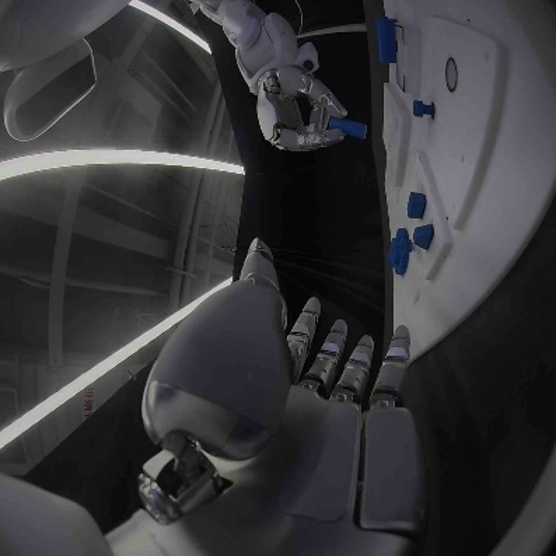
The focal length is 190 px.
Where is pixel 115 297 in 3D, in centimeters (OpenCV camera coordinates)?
(-195.5, 20.6, 177.2)

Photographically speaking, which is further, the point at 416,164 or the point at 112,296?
the point at 112,296

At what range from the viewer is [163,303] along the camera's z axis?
2.414m

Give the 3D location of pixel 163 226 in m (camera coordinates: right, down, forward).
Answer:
(-1.537, -0.558, 2.224)

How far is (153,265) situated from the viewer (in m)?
2.194

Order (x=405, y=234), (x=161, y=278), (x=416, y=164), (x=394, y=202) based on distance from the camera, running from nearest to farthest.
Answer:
(x=416, y=164), (x=405, y=234), (x=394, y=202), (x=161, y=278)

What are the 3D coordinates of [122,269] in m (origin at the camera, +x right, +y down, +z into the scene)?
(-1.863, -0.071, 1.810)

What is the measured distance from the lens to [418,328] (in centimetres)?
18.7

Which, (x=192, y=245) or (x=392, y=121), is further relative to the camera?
(x=192, y=245)

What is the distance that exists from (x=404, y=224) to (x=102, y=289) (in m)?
2.590

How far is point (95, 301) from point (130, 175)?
4.148 feet

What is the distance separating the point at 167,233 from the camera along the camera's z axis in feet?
7.561

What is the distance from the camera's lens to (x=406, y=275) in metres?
0.240

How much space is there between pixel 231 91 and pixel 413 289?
67.44 inches

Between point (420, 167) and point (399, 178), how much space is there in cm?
11.1

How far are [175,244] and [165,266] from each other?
11.71 inches

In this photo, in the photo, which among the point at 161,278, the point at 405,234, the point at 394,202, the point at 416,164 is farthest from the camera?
the point at 161,278

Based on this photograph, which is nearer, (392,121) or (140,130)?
(392,121)

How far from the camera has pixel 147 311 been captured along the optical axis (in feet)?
7.246

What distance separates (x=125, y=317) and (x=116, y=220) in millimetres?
989

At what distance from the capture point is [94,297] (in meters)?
1.524

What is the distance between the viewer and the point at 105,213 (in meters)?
1.508

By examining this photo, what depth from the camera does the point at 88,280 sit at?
1.440m
